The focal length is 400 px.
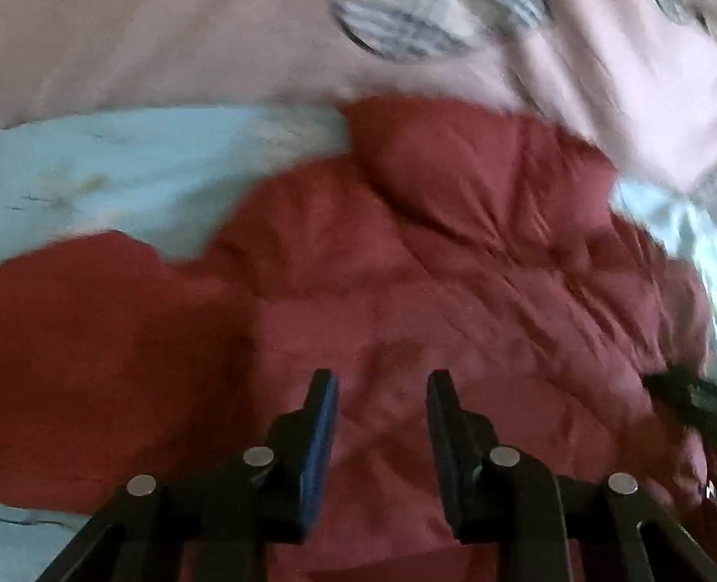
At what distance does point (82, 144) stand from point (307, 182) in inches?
8.46

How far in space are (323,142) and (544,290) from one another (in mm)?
209

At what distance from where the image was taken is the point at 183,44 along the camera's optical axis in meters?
0.255

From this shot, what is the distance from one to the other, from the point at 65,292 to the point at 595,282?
355mm

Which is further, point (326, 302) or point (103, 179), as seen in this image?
point (103, 179)

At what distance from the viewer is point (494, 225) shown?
0.959ft

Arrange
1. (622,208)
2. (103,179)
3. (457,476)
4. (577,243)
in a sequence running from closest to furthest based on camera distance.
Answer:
(457,476) → (103,179) → (577,243) → (622,208)

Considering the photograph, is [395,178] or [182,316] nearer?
[182,316]

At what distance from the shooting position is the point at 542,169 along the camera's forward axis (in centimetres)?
29.3

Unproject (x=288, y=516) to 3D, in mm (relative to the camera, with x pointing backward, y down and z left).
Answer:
(-66, 43, 14)

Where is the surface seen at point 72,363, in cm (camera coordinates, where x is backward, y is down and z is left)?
(-15.9, 3.7, 14.4)

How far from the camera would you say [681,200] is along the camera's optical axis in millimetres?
449

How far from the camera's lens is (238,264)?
0.224 meters

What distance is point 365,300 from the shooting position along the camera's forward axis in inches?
9.11

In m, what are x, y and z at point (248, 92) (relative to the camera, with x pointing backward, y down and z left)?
(-0.302, -0.170, 0.097)

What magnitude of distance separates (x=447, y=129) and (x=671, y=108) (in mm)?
361

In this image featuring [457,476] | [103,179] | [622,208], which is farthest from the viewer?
[622,208]

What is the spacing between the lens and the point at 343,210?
0.259 m

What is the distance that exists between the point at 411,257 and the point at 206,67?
0.233 m

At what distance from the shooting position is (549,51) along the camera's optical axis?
0.291 m

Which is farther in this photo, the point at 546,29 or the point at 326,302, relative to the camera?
the point at 546,29

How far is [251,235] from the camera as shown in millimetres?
236

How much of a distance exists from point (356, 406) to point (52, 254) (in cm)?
20.6
